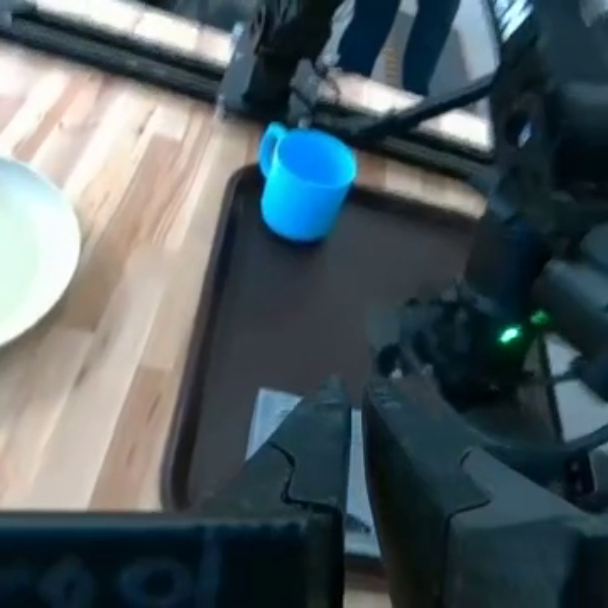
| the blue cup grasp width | 0.087 m |
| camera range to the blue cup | 0.598 m |
